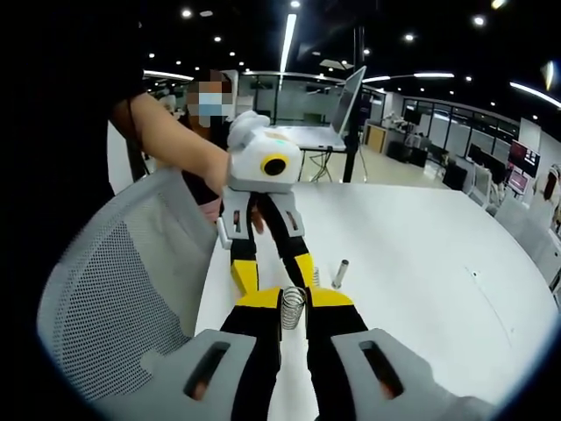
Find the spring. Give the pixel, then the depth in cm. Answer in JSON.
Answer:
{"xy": [293, 307], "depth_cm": 11.6}

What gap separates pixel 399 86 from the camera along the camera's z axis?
14.543ft

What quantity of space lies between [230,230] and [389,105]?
6.864 meters

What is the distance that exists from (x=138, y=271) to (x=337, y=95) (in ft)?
20.007

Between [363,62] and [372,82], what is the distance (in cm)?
622.1

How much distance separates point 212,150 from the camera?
0.241 m

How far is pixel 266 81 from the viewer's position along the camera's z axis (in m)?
4.842

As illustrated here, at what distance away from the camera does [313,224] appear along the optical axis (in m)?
0.424

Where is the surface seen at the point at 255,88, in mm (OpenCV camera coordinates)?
(-1035, -3808, 4968)

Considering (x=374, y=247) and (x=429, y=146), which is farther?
(x=429, y=146)

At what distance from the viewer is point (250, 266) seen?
162mm

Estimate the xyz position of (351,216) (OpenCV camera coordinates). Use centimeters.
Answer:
(16.4, 2.1, 46.5)

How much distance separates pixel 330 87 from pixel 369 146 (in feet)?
7.256

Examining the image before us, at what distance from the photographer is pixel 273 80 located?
15.778 ft

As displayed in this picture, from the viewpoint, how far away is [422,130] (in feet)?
14.316

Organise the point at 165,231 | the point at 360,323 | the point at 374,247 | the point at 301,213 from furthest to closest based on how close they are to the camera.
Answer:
the point at 301,213 → the point at 374,247 → the point at 165,231 → the point at 360,323

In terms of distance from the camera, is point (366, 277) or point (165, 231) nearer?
point (165, 231)

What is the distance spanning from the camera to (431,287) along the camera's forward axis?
0.256m

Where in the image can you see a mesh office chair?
[124, 263]
